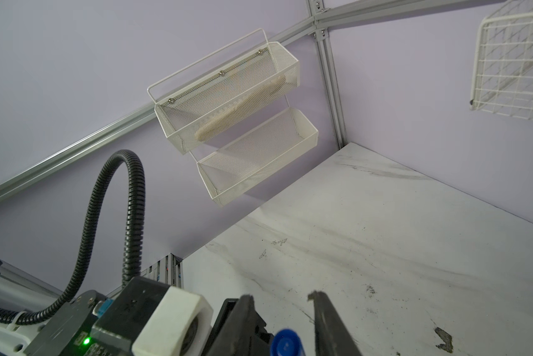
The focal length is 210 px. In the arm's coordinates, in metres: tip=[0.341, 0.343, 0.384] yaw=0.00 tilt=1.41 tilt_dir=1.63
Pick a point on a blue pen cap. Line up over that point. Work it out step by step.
Blue pen cap: pixel (288, 350)
Where the gripper would land: below the image
Offset right in the image ≈ 0.003 m
Offset up in the image ≈ -0.016 m (as if seen from straight overhead; perspective puts the point's pixel above the landing spot)
Image right, in the arm's axes = (cos(yaw), sin(yaw)) = (cos(0.00), sin(0.00)) = (1.000, 0.000)
Image up, in the arm's axes = (-sin(yaw), cos(yaw)) = (0.000, 1.000)
Move = offset right × image right + offset up × image up = 0.003 × (1.000, 0.000) + (-0.016) × (0.000, 1.000) = (0.003, -0.016) m
Goal = tip + move = (0.341, 0.343) + (0.003, -0.016) = (0.344, 0.327) m
Distance to move = √(0.003² + (-0.016)²) = 0.016 m
Lined up to begin with (within 0.02 m)? 0.016 < 0.02, so yes
